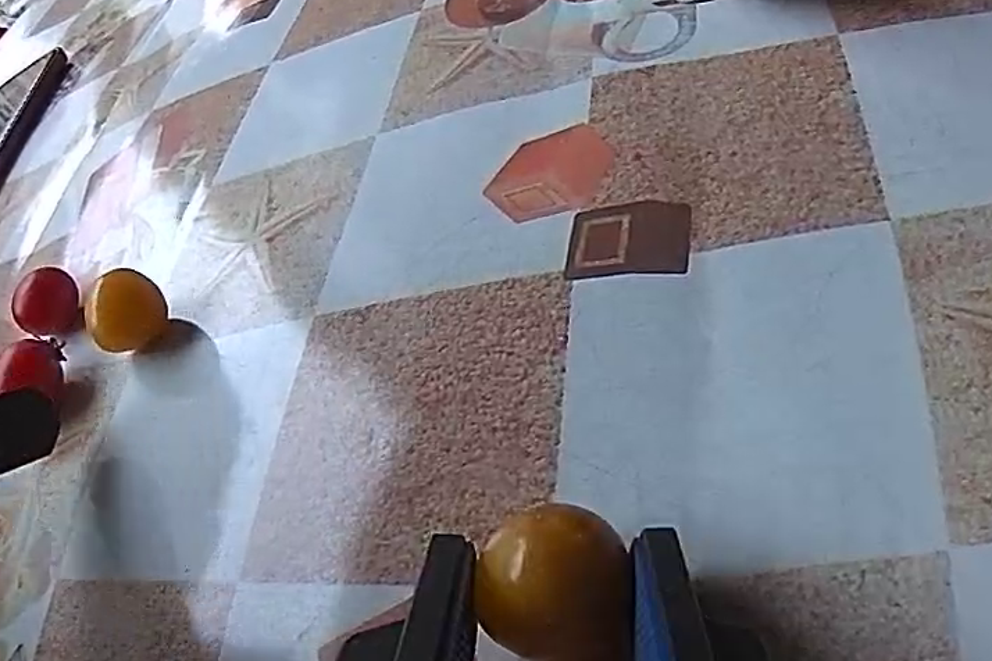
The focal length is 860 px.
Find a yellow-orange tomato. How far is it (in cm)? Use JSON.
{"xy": [549, 567], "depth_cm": 10.9}
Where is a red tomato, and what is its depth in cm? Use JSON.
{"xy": [47, 297], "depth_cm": 22.9}
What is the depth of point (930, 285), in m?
0.141
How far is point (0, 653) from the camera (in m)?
0.171
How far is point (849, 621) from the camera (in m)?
0.114
